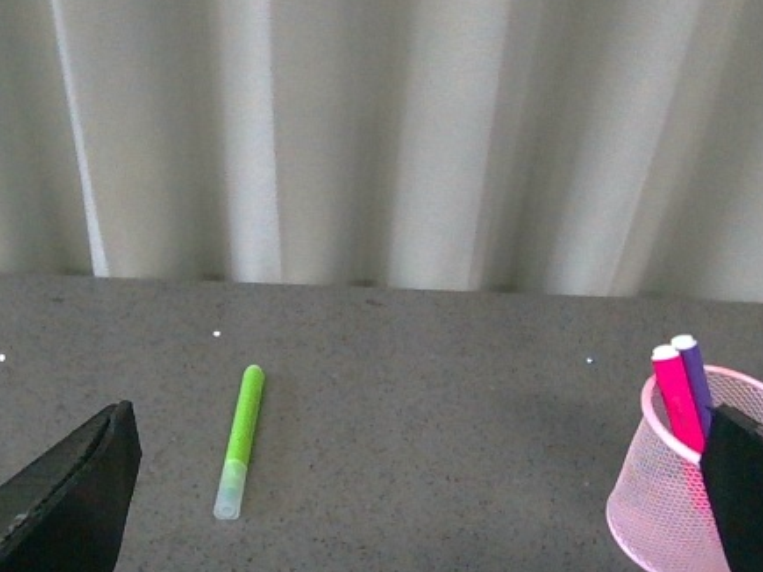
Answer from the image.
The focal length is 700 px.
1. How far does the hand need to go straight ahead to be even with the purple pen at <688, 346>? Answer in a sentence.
The remaining forward travel before the fingers are even with the purple pen at <688, 346> is 226mm.
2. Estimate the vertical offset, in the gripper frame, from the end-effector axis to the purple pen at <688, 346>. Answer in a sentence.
The up/down offset of the purple pen at <688, 346> from the tool axis, in the end effector's frame, is 144mm down.
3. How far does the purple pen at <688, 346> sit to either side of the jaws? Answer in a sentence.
The left-right offset of the purple pen at <688, 346> with respect to the end effector is 171mm right.
